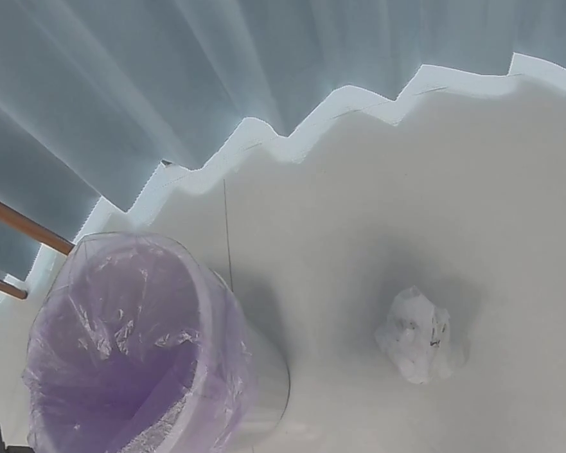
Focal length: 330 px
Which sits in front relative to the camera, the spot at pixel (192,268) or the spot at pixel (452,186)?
The spot at pixel (192,268) is nearer.
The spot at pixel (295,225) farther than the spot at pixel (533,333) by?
9.1 inches behind.
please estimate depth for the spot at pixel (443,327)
Roughly 12.6 inches from the viewpoint.
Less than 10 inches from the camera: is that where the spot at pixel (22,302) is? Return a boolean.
false
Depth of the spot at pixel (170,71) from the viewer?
Looks like 22.0 inches.
